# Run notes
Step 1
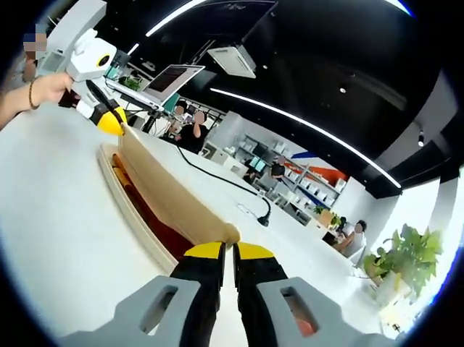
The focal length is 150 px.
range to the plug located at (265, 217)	0.41 m
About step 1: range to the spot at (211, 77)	1.67 m
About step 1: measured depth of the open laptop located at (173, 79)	0.56 m
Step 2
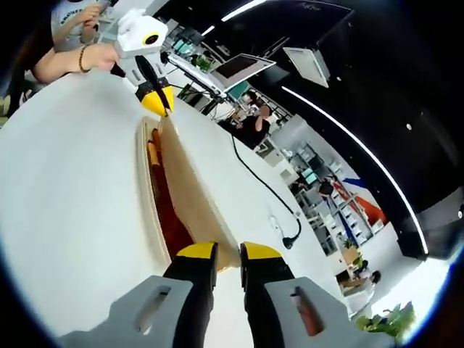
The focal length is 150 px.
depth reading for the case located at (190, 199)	0.15 m
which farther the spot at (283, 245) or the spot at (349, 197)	The spot at (349, 197)
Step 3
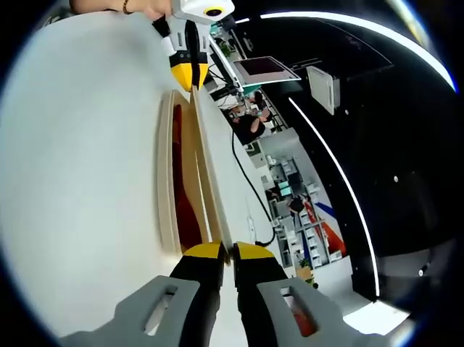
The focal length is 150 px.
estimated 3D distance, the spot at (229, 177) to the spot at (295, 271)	2.56 m
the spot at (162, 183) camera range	0.15 m
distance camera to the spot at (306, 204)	4.40 m
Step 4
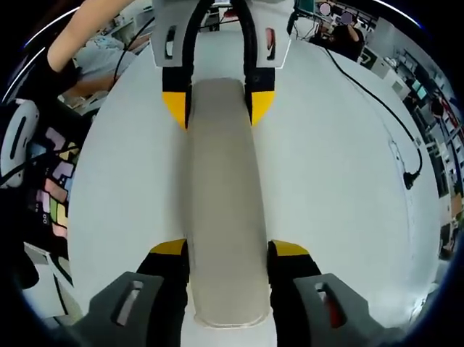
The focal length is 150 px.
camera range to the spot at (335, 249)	0.12 m
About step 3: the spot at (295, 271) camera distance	2.01 m
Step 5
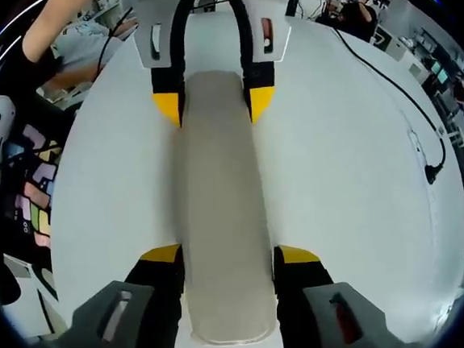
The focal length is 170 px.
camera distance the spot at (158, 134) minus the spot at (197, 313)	0.09 m
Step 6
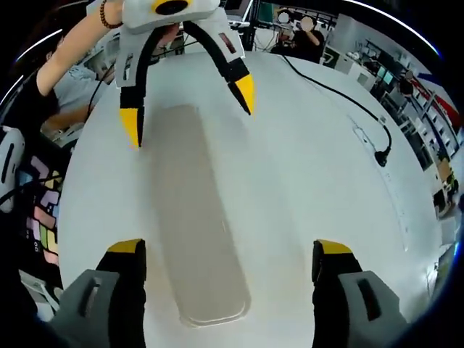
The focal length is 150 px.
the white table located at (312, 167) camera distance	0.18 m
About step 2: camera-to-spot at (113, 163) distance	0.15 m
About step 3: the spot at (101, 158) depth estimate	0.09 m
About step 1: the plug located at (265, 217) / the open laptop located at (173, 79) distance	0.67 m
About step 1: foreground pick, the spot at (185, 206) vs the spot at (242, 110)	The spot at (185, 206)
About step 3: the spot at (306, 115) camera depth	3.91 m
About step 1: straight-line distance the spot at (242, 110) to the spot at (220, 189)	4.76 m
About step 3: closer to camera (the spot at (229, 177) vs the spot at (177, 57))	The spot at (177, 57)
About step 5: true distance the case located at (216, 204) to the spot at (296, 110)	0.14 m
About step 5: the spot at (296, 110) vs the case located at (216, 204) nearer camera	The case located at (216, 204)
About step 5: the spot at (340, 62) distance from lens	0.23 m
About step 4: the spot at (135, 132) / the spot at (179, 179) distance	0.10 m
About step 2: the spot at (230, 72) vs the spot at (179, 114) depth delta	0.17 m
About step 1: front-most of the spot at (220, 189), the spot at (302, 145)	The spot at (220, 189)
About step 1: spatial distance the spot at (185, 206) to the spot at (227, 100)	5.07 m
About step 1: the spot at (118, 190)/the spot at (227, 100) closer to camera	The spot at (118, 190)
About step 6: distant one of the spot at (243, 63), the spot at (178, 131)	The spot at (178, 131)
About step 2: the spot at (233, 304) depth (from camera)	0.14 m
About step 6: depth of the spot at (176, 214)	0.14 m
